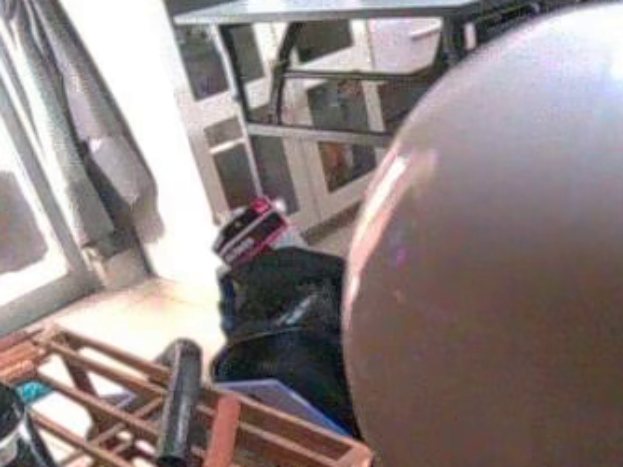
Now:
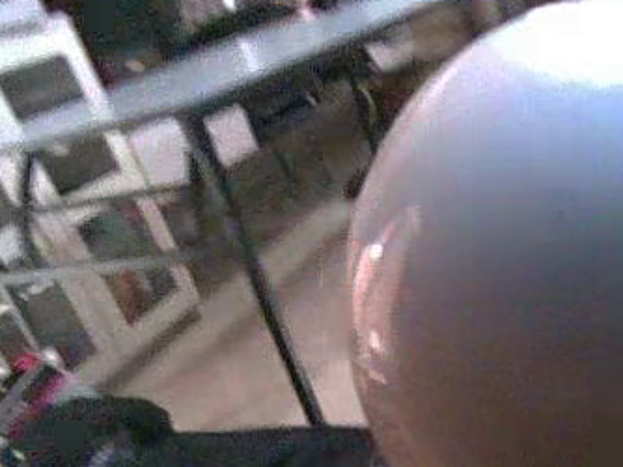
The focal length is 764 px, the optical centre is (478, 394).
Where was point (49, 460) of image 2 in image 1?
[255, 294]
